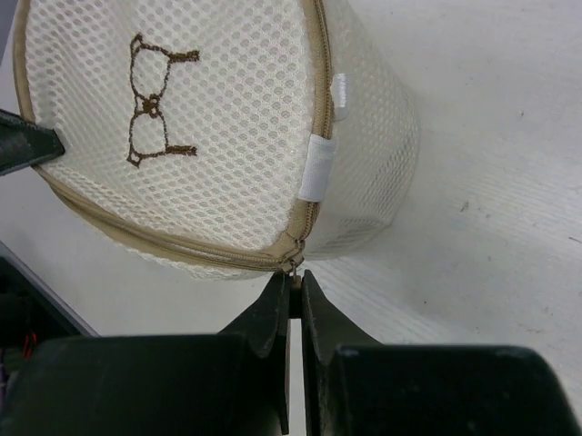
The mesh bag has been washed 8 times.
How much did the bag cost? Can't tell from the photo.
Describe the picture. A black gripper holds the edge of a white mesh bag with tan zipper trim and a brown glasses-like design, above a pale, marked surface.
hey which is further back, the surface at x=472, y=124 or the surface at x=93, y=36 The surface at x=472, y=124.
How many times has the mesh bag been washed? 8 times.
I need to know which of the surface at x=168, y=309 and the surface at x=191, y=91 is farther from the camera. The surface at x=168, y=309.
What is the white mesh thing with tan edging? A zippered mesh bag, likely for laundry.
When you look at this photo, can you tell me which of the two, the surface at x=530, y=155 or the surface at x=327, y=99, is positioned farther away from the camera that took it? The surface at x=530, y=155.
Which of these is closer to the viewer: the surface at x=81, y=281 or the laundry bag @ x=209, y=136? The laundry bag @ x=209, y=136.
